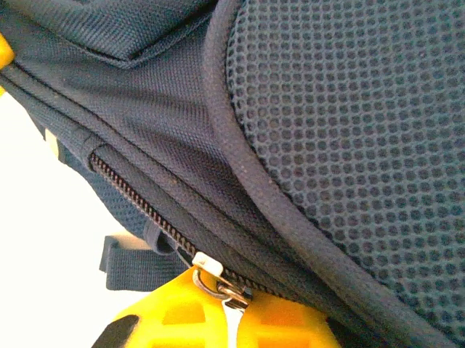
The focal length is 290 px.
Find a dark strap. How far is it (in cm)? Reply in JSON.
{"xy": [131, 270], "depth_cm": 18.5}
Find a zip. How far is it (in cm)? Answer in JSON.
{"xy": [99, 164], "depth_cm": 9.4}
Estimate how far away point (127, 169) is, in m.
0.09
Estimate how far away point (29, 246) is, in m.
0.22
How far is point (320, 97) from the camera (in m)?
0.08
